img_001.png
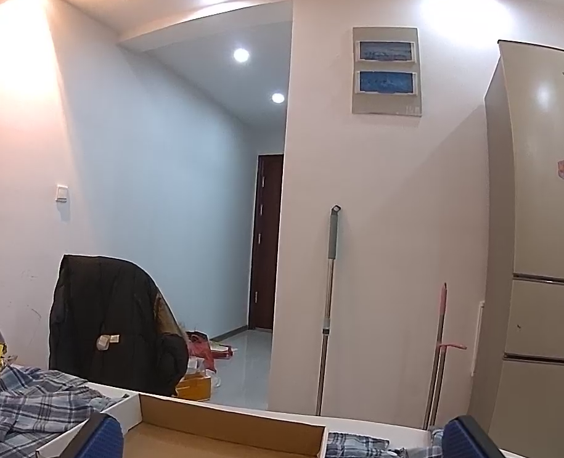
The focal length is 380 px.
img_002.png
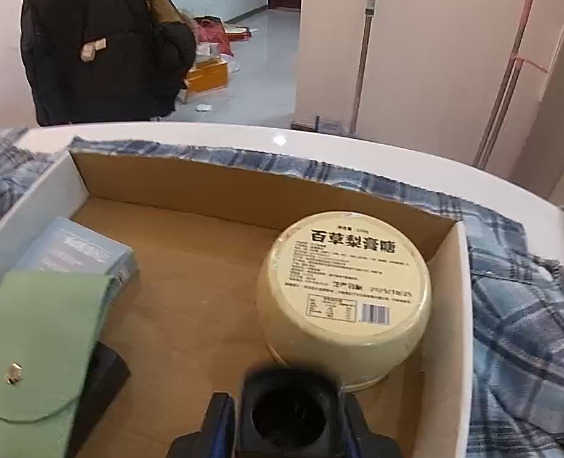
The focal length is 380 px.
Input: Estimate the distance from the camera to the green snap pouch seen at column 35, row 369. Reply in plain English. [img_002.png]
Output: Roughly 0.13m from the viewpoint.
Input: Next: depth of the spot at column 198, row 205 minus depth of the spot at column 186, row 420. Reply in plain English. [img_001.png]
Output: The spot at column 198, row 205 is 3.14m farther back.
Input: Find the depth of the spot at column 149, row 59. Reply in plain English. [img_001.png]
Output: About 2.68m.
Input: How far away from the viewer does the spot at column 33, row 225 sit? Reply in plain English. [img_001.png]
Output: It's 1.77m away.
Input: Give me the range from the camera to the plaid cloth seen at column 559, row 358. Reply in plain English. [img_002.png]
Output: 0.15m.
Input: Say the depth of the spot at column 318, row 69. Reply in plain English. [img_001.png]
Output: The camera is 1.81m from the spot at column 318, row 69.
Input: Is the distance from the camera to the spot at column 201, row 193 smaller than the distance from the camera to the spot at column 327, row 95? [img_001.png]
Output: No.
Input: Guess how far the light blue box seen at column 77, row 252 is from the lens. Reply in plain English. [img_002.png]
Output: Maybe 0.18m.
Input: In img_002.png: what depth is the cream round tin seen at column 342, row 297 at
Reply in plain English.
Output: Approximately 0.14m.
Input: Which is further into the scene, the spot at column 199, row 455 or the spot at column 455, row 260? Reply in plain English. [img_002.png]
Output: Probably the spot at column 455, row 260.
